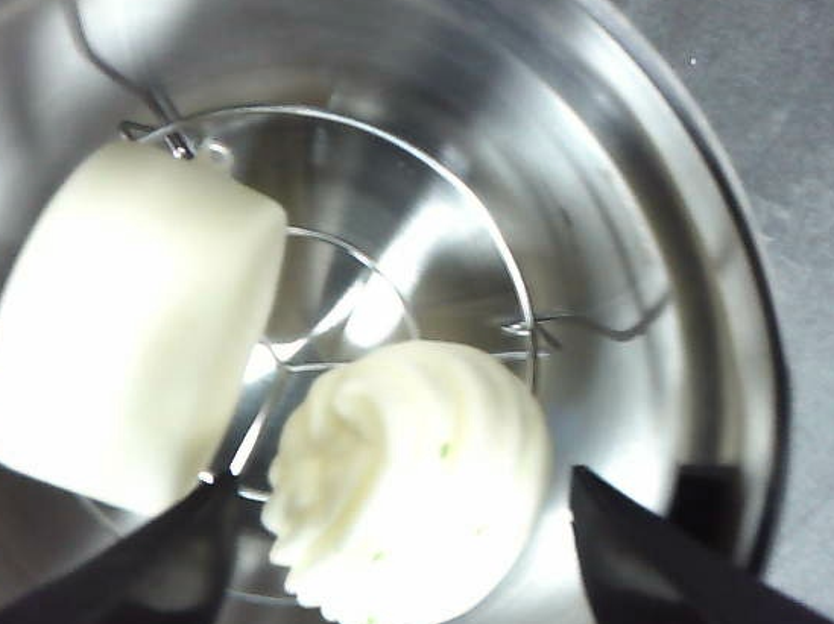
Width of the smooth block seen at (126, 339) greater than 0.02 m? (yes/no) Yes.
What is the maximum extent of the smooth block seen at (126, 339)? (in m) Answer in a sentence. I make the smooth block seen at (126, 339) about 0.056 m.
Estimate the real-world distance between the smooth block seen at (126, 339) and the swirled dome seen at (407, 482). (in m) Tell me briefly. Somewhere around 0.050 m.
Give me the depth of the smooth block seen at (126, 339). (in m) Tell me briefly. Approximately 0.102 m.
